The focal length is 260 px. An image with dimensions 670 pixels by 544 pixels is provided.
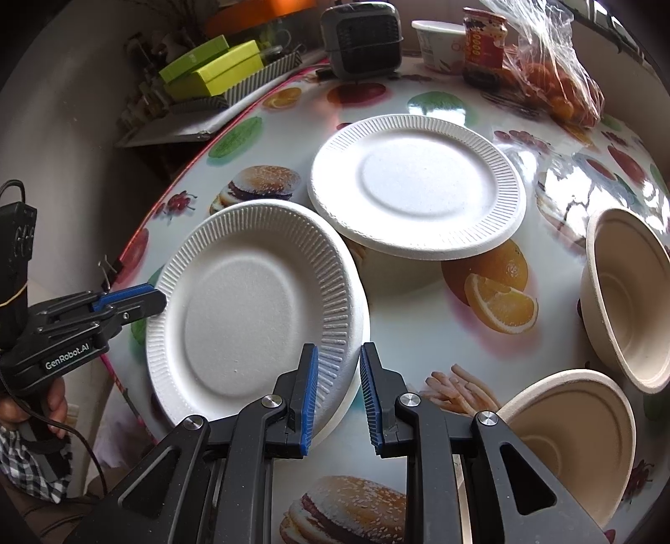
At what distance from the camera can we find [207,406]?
5.55 inches

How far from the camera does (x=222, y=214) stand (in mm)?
170

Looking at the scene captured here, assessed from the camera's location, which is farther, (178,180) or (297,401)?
(178,180)

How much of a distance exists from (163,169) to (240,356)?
1.042 meters

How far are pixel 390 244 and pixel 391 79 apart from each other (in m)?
0.326

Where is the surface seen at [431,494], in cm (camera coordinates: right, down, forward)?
(2.2, 4.7, 4.0)

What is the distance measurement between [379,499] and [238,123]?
0.455m

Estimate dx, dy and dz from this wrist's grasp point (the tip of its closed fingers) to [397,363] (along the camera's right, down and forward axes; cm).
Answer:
(3.5, 0.8, 1.1)

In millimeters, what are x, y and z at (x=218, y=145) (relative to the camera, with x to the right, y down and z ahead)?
(-162, -194, 297)

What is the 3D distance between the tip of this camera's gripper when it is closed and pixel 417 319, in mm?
54

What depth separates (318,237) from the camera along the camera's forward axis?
0.146 meters

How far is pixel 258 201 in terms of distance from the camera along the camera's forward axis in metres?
0.164

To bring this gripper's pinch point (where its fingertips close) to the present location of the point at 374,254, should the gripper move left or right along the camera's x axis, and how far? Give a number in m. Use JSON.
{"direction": "right", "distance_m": 0.026}

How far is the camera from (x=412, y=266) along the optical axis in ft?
0.534

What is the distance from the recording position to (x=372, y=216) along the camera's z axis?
0.562 feet

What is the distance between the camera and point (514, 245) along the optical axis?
0.152 m

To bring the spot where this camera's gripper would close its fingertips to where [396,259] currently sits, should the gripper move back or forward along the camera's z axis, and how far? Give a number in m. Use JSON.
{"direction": "forward", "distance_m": 0.038}

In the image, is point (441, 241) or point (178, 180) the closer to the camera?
point (441, 241)

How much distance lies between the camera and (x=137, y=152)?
0.717 m

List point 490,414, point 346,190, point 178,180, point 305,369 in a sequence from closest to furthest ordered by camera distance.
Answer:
point 490,414
point 305,369
point 346,190
point 178,180

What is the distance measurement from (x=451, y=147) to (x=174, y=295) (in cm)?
27.2

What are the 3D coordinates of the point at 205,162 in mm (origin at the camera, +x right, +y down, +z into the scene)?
(-172, -164, 286)

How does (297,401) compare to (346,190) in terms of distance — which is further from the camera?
(346,190)

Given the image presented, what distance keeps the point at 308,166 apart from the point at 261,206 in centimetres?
9.2

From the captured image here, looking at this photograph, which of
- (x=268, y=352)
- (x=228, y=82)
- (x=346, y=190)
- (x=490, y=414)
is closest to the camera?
(x=490, y=414)

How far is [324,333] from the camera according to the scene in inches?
5.26

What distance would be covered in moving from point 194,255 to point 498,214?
0.743ft
